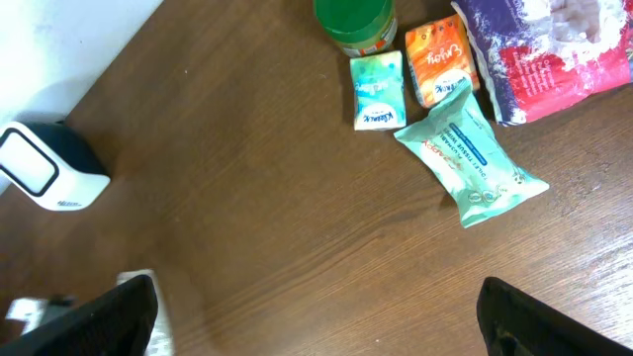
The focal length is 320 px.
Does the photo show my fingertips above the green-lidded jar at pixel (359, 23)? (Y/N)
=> N
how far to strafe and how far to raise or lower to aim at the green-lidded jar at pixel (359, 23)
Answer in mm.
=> Right: 37 mm, up: 77 mm
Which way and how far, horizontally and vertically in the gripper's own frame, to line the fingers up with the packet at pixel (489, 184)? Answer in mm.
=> Right: 158 mm, down: 55 mm
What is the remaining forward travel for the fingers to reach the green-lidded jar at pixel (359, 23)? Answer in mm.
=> 227 mm
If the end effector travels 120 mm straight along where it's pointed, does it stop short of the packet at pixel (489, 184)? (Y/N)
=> Y
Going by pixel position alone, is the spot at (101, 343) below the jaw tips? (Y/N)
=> Y
